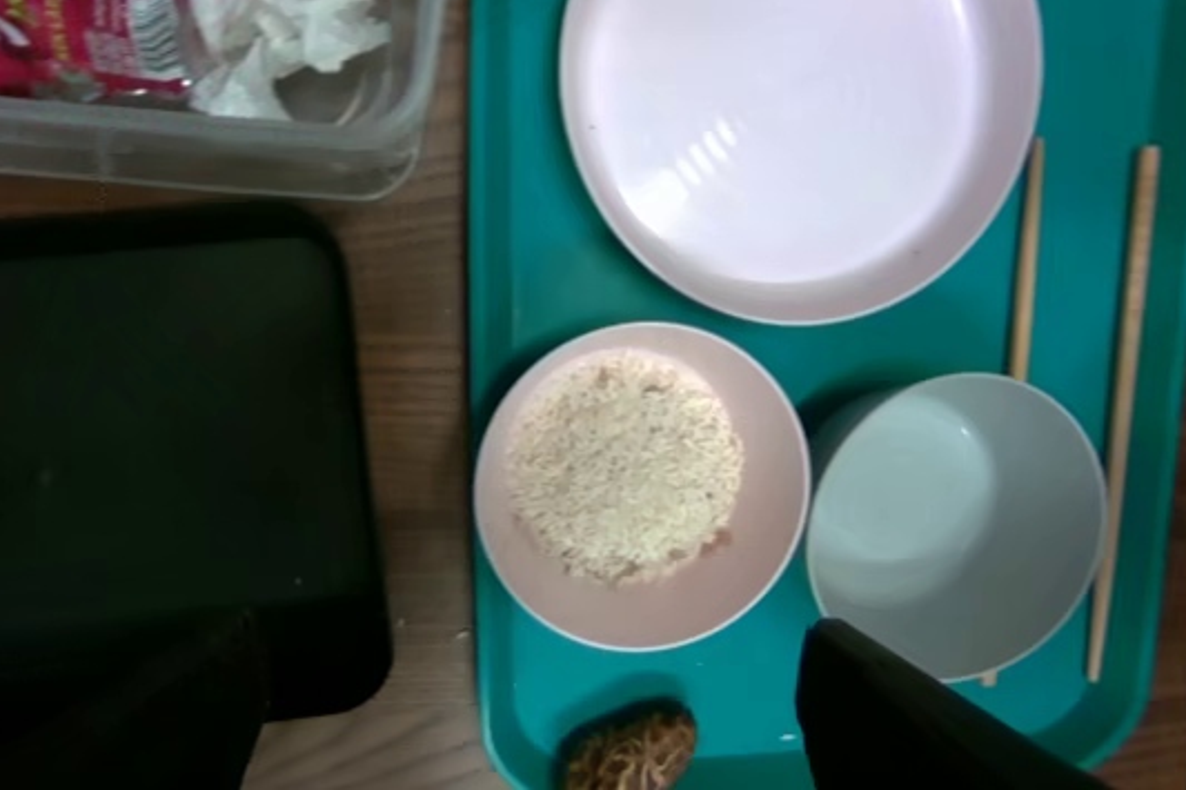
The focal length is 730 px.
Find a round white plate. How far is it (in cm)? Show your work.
Pixel: (797, 121)
Edge pixels: (575, 156), (1022, 156)
Size in the image = 1022 − 575 = 447 px
Physical size ≈ 17.7 cm
Depth = focal length × physical size ÷ size in the image = 730 × 17.7 ÷ 447 = 28.9 cm
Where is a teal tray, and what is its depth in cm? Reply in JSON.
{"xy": [1135, 41], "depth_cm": 29.9}
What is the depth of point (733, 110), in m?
0.283
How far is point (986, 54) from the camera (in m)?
0.280
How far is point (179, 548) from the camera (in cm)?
28.7
